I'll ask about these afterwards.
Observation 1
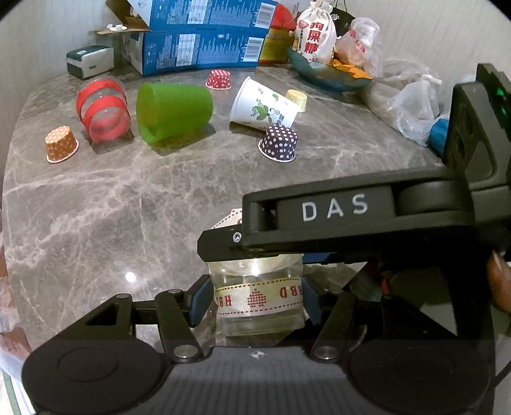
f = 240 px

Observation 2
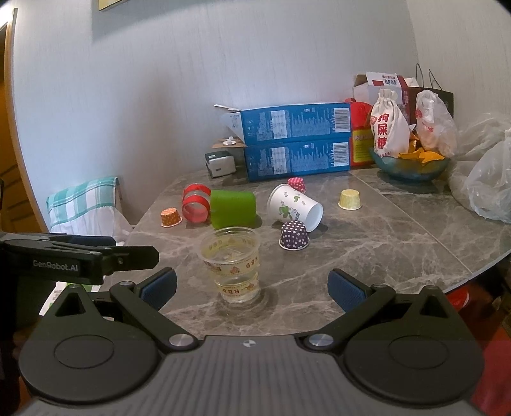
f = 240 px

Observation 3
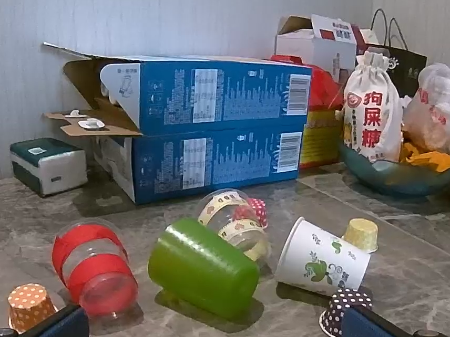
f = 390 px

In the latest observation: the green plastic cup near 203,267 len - 10 cm.
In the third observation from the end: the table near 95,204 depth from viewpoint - 19 cm.
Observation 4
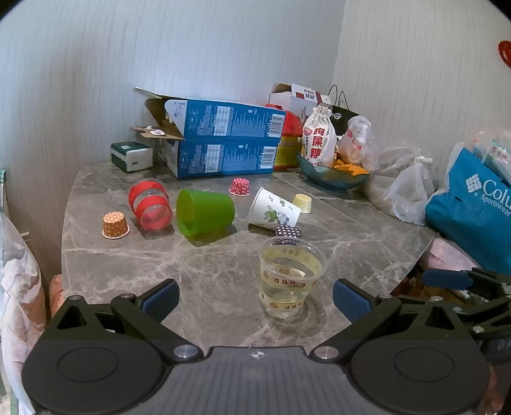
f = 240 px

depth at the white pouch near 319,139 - 63 cm.
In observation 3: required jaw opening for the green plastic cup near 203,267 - 6 cm.
